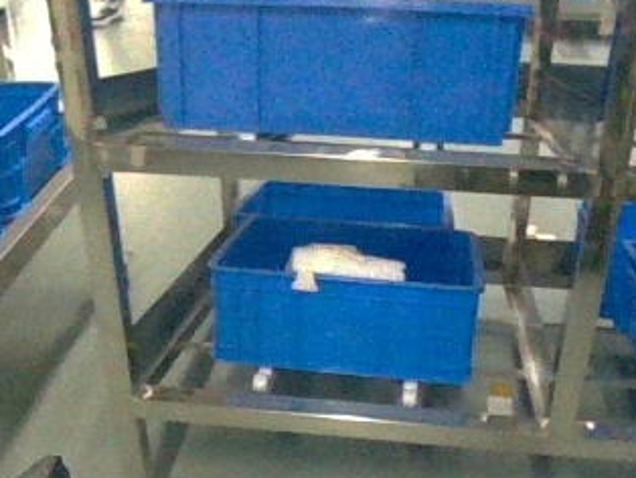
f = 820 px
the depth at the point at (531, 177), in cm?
About 99.2 cm
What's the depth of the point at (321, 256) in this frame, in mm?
About 1279 mm
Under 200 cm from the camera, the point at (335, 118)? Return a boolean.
True
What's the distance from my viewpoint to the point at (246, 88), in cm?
About 107.0 cm
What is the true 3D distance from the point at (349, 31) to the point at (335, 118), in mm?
About 111 mm
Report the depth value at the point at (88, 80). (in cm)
About 102.8 cm
